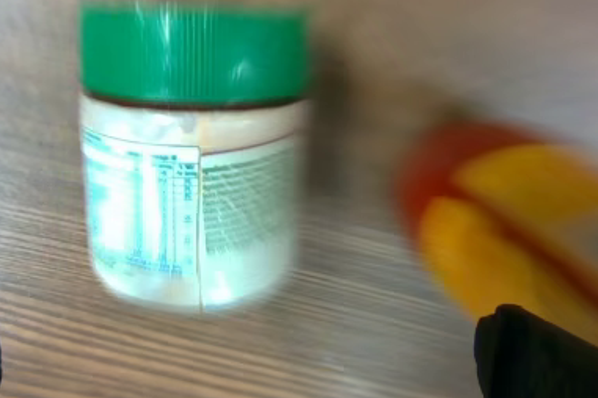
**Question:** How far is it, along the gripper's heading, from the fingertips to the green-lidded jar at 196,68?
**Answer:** 0.049 meters

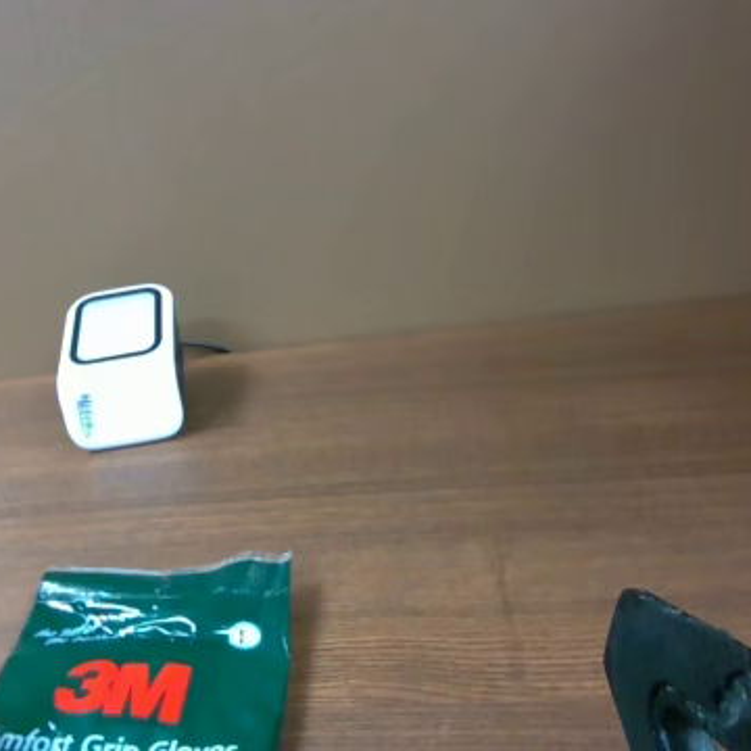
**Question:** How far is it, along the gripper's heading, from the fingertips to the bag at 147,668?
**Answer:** 0.148 meters

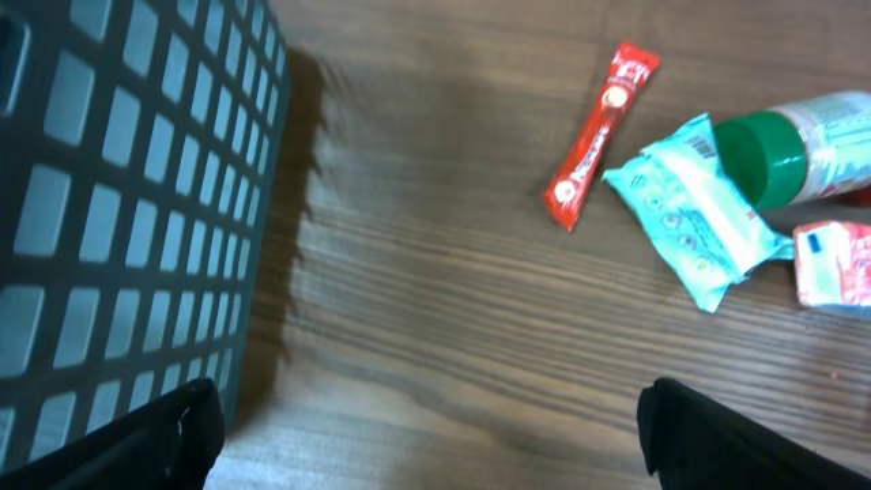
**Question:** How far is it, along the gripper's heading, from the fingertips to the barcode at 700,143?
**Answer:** 0.231 meters

